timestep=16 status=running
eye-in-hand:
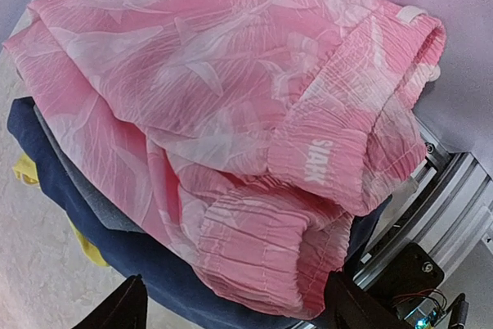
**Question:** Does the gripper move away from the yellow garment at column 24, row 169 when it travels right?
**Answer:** Yes

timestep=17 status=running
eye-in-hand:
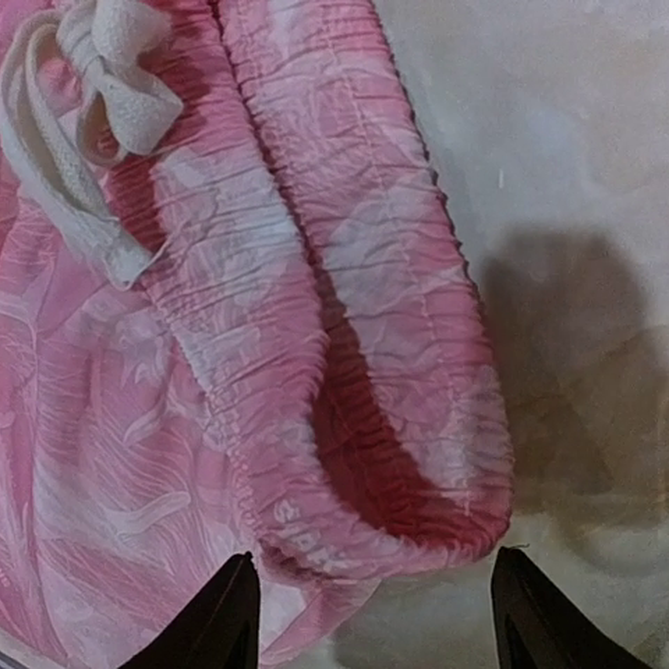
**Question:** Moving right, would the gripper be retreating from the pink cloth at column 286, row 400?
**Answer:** Yes

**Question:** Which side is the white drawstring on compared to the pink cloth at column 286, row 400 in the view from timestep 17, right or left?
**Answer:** left

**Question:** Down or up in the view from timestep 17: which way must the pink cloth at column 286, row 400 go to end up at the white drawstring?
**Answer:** up

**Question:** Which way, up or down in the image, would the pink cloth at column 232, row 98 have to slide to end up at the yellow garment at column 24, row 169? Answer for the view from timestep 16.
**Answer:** down

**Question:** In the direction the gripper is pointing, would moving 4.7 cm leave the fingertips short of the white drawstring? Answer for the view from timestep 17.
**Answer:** No

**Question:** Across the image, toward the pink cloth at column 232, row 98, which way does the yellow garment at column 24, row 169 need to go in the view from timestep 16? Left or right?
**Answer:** right

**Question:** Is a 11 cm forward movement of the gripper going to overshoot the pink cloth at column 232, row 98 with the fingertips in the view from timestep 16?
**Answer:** Yes

